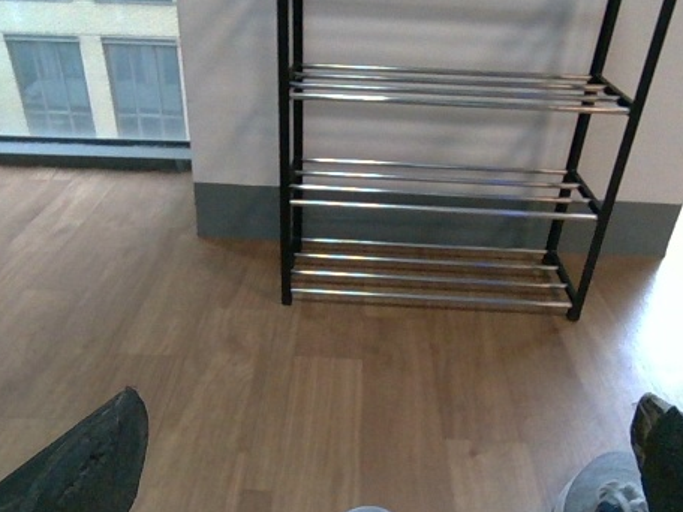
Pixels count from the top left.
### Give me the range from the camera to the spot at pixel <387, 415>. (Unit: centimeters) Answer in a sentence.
The range from the camera to the spot at pixel <387, 415> is 78.8 cm.

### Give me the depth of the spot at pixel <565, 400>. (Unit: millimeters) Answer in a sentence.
Relative to the camera, the spot at pixel <565, 400> sits at a depth of 822 mm.

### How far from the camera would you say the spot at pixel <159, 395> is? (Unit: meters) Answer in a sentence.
From the lens, the spot at pixel <159, 395> is about 0.808 m away.

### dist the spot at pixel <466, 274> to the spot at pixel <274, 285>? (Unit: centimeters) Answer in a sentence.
The real-world distance between the spot at pixel <466, 274> and the spot at pixel <274, 285> is approximately 35.2 cm.

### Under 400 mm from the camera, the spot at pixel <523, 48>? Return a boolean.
false

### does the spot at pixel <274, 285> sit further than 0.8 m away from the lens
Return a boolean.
true

